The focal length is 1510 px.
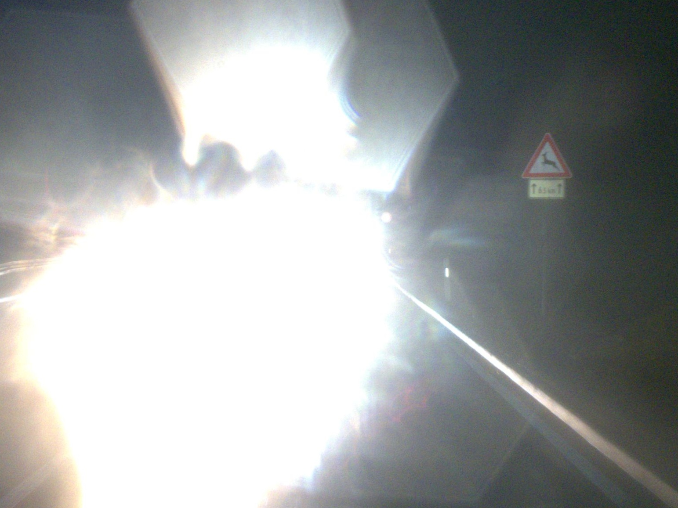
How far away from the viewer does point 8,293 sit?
3524 cm

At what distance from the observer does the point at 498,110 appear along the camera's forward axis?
79.7 feet

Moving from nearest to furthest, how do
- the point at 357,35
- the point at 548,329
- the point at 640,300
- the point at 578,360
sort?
the point at 578,360, the point at 640,300, the point at 548,329, the point at 357,35

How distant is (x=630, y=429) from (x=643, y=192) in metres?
18.6

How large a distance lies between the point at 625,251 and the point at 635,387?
455 inches

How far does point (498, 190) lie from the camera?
2435cm

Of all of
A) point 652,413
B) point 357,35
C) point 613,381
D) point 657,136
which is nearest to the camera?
point 652,413

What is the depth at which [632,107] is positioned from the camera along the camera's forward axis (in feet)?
96.8

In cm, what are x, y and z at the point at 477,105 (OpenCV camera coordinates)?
(225, -239, 2437)

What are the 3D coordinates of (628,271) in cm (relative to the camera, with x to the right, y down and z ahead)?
(468, 27, 2431)

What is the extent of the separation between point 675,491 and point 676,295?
11.9 metres

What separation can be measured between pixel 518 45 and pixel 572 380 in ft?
31.4

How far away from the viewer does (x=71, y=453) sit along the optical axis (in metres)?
10.5

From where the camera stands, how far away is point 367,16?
44339 millimetres

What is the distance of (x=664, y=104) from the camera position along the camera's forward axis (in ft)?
79.3

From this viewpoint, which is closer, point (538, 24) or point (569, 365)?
point (569, 365)

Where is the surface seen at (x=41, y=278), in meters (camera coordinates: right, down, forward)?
(-8.13, 0.65, 41.13)

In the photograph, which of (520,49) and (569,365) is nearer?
(569,365)

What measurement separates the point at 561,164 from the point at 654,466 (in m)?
15.1

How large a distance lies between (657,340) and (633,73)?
13679mm

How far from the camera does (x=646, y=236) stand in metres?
26.4

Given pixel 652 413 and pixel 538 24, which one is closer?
pixel 652 413

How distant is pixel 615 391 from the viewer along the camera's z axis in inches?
614
